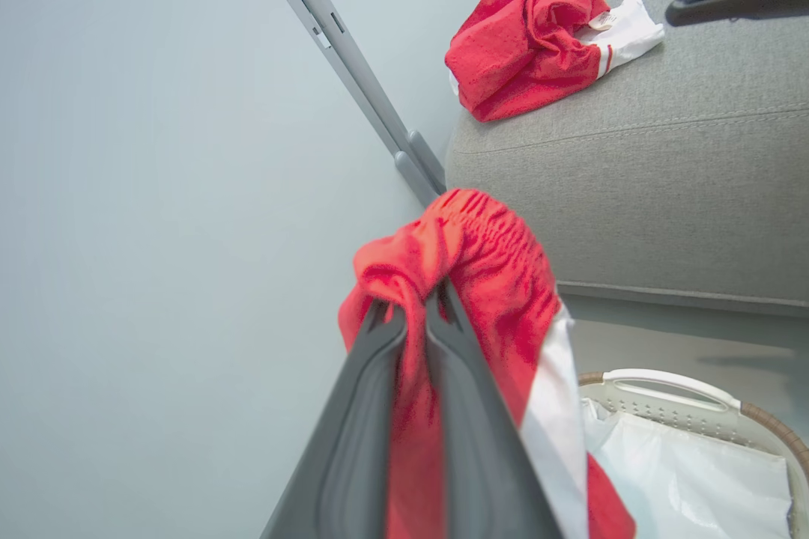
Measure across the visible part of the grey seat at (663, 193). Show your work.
Physical span ≈ 29.1 cm
Endpoints: (663, 42), (663, 302)
Span in the image = 302 - 42 = 260 px
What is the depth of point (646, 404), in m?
0.382
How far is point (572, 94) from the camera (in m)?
0.377
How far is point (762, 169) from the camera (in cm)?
28.7
